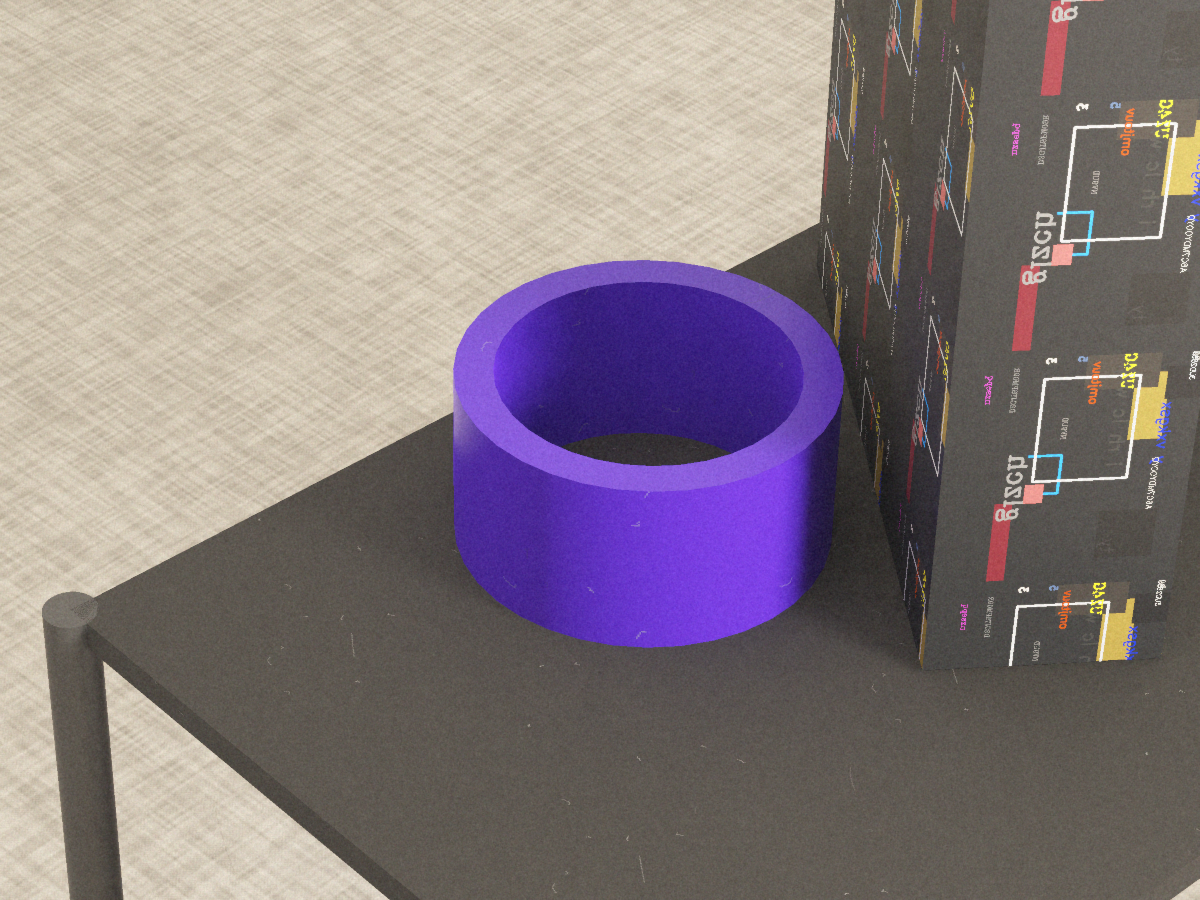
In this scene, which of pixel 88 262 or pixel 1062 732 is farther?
pixel 88 262

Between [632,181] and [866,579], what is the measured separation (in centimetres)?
72.9

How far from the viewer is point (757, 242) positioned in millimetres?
1558

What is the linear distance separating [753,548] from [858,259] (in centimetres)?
10.4

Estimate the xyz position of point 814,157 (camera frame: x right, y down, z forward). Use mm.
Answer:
(97, -133, 1613)

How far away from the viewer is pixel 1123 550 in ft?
2.75

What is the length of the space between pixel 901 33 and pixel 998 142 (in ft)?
0.29

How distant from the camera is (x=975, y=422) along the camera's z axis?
2.661ft

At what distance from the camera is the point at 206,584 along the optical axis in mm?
877

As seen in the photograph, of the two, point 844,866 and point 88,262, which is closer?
point 844,866

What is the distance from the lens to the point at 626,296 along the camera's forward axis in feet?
2.96

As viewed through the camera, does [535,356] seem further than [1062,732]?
Yes

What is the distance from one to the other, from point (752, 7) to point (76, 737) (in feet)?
2.97

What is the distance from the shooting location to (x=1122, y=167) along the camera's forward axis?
772 mm

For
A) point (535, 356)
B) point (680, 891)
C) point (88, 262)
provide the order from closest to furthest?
point (680, 891), point (535, 356), point (88, 262)

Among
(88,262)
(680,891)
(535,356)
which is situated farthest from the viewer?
(88,262)

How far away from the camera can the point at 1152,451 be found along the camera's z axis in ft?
2.69

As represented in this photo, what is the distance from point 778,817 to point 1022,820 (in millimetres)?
56

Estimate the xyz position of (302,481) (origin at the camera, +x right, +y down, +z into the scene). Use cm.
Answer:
(-11.8, 1.3, 141.7)

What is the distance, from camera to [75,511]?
1399mm

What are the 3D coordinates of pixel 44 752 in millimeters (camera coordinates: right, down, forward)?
(-201, 109, 1288)

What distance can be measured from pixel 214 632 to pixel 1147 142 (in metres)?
0.26

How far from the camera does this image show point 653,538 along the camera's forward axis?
841mm
